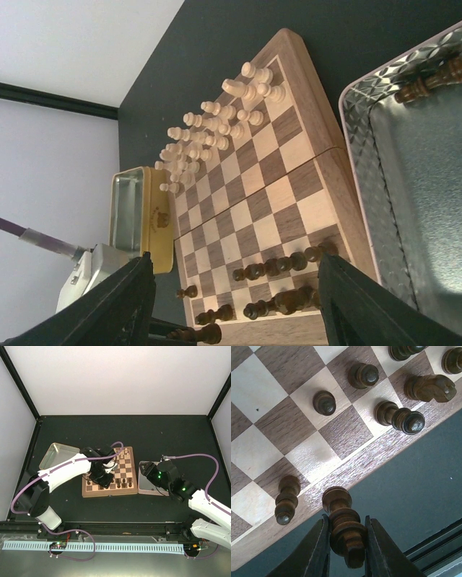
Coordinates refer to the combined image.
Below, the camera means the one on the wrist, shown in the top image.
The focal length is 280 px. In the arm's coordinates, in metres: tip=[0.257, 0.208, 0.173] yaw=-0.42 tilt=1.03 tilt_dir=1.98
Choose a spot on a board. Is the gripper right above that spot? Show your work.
Board: at (318, 108)
Where the gripper would land: (417, 244)
Gap right in the picture ~ -0.057 m
Gap up in the picture ~ 0.113 m
Picture right, in the arm's axes = (cos(yaw), sin(yaw)) = (cos(-0.42), sin(-0.42)) = (0.913, -0.408)
Picture up, in the arm's axes = (-sin(yaw), cos(yaw)) = (0.408, 0.913)
Move = gap right * picture right + gap up * picture up = -0.057 * (0.913, -0.408) + 0.113 * (0.408, 0.913) = (-0.006, 0.126) m
Target = tip + move = (0.257, 0.208) + (-0.006, 0.126) = (0.251, 0.334) m
Distance to move = sqrt((-0.006)**2 + 0.126**2) = 0.126 m
Lined up (within 0.02 m)? 0.126 >= 0.02, so no
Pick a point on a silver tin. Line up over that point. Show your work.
Silver tin: at (404, 180)
Where the gripper would land: (417, 244)
Gap right in the picture ~ -0.003 m
Gap up in the picture ~ 0.046 m
Picture right, in the arm's axes = (cos(yaw), sin(yaw)) = (cos(-0.42), sin(-0.42)) = (0.913, -0.408)
Picture up, in the arm's axes = (-sin(yaw), cos(yaw)) = (0.408, 0.913)
Move = gap right * picture right + gap up * picture up = -0.003 * (0.913, -0.408) + 0.046 * (0.408, 0.913) = (0.016, 0.043) m
Target = tip + move = (0.257, 0.208) + (0.016, 0.043) = (0.273, 0.251) m
Distance to move = sqrt(0.016**2 + 0.043**2) = 0.046 m
Already lined up (within 0.02 m)? 0.046 >= 0.02, so no
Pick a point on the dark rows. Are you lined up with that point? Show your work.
Dark rows: at (281, 266)
Where the gripper would land: (417, 244)
Gap right in the picture ~ -0.083 m
Gap up in the picture ~ -0.020 m
Picture right, in the arm's axes = (cos(yaw), sin(yaw)) = (cos(-0.42), sin(-0.42)) = (0.913, -0.408)
Picture up, in the arm's axes = (-sin(yaw), cos(yaw)) = (0.408, 0.913)
Move = gap right * picture right + gap up * picture up = -0.083 * (0.913, -0.408) + (-0.020) * (0.408, 0.913) = (-0.084, 0.016) m
Target = tip + move = (0.257, 0.208) + (-0.084, 0.016) = (0.173, 0.224) m
Distance to move = sqrt((-0.084)**2 + 0.016**2) = 0.086 m
Lined up (within 0.02 m)? 0.086 >= 0.02, so no
